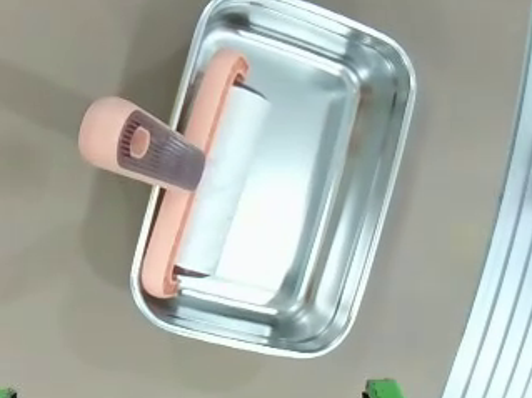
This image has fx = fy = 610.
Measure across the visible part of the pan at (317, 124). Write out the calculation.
Actual size ≈ 18.6 cm
Edge pixels: (227, 345), (321, 8)
Size in the image = √((321 - 227)² + (345 - 8)²) = 350 px
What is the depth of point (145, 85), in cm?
34.6
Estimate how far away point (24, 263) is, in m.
0.35
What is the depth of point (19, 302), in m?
0.35
